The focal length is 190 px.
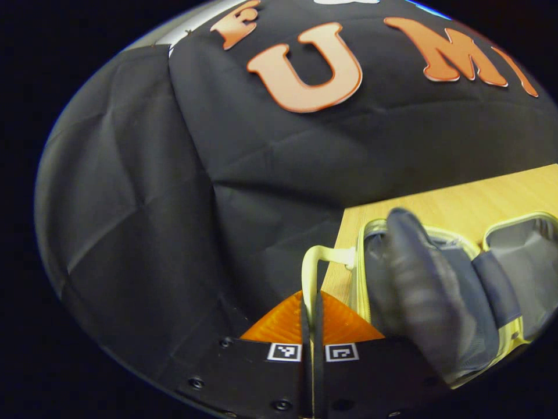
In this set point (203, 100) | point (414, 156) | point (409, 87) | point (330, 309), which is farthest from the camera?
point (203, 100)

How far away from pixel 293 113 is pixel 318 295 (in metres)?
0.54

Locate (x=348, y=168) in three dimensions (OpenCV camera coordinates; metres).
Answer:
(0.209, -0.144, 0.527)

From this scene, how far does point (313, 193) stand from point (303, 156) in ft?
0.48

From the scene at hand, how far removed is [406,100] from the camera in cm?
32.5

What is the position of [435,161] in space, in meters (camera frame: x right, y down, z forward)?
(0.441, -0.164, 0.377)

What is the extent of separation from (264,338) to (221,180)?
646 millimetres

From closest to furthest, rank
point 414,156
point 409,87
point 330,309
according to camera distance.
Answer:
point 330,309 → point 409,87 → point 414,156

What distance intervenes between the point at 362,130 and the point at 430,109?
0.718 ft

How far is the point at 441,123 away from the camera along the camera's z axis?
0.30 metres

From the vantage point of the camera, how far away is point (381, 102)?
0.37m

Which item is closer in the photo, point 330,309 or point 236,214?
point 330,309

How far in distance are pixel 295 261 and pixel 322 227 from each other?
0.535 ft

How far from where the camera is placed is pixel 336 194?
593 millimetres

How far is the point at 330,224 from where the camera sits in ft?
2.04

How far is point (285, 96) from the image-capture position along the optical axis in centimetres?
44.3

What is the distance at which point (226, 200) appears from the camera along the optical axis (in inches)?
25.83

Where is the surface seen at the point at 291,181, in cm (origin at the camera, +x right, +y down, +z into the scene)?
(4.1, -10.6, 62.1)

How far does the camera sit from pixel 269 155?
0.60 m

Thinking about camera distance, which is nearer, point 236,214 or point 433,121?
point 433,121

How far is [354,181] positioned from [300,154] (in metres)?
0.20

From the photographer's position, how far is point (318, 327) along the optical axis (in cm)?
8.2
